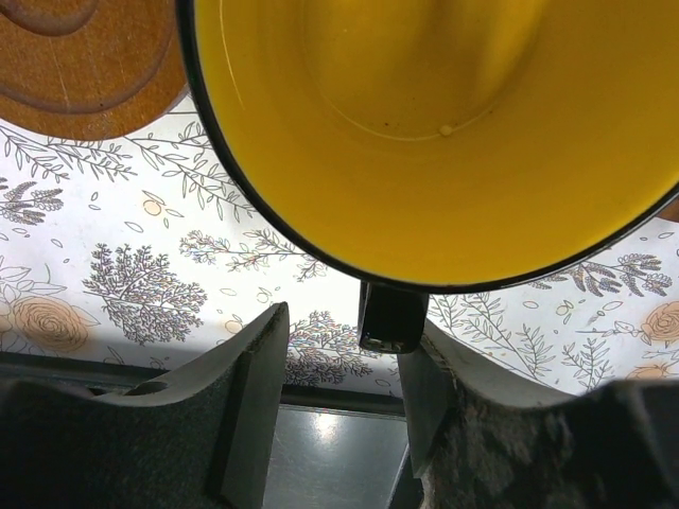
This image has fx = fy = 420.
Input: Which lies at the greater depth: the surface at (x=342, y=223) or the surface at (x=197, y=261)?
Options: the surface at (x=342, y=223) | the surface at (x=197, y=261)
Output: the surface at (x=197, y=261)
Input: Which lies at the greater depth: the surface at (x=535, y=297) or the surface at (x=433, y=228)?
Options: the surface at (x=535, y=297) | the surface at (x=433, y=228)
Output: the surface at (x=535, y=297)
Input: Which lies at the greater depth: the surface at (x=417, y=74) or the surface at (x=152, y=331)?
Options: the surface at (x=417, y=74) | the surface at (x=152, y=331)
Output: the surface at (x=152, y=331)
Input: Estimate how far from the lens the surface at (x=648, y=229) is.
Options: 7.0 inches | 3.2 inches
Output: 7.0 inches
